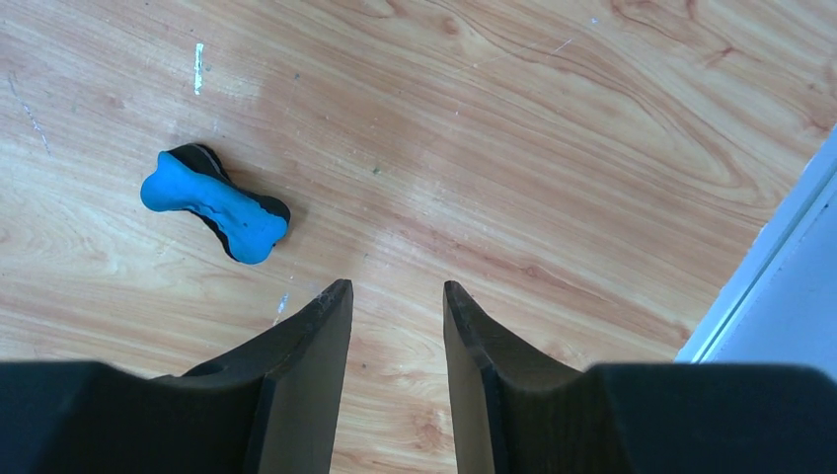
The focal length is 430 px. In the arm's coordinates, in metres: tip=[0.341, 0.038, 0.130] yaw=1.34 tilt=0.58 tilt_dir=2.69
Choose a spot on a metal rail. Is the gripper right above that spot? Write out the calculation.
Metal rail: at (780, 247)
Where the gripper would land: (378, 209)
Offset right in the image ~ 0.309 m
Offset up in the image ~ -0.042 m
Image right, in the arm's axes = (cos(yaw), sin(yaw)) = (cos(1.34), sin(1.34)) = (0.229, 0.973)
Image up, in the arm's axes = (-sin(yaw), cos(yaw)) = (-0.973, 0.229)
Move = offset right * image right + offset up * image up = 0.309 * (0.229, 0.973) + (-0.042) * (-0.973, 0.229) = (0.112, 0.291) m
Target = tip + move = (0.341, 0.038) + (0.112, 0.291) = (0.453, 0.329) m
Length of the move = sqrt(0.112**2 + 0.291**2) = 0.312 m
Lined up (within 0.02 m)? 0.312 >= 0.02, so no
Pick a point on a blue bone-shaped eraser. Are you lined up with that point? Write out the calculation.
Blue bone-shaped eraser: at (216, 203)
Where the gripper would land: (378, 209)
Offset right in the image ~ -0.088 m
Offset up in the image ~ 0.011 m
Image right, in the arm's axes = (cos(yaw), sin(yaw)) = (cos(1.34), sin(1.34)) = (0.229, 0.973)
Image up, in the arm's axes = (-sin(yaw), cos(yaw)) = (-0.973, 0.229)
Move = offset right * image right + offset up * image up = -0.088 * (0.229, 0.973) + 0.011 * (-0.973, 0.229) = (-0.031, -0.083) m
Target = tip + move = (0.341, 0.038) + (-0.031, -0.083) = (0.310, -0.045) m
Length of the move = sqrt((-0.031)**2 + (-0.083)**2) = 0.089 m
Lined up (within 0.02 m)? 0.089 >= 0.02, so no
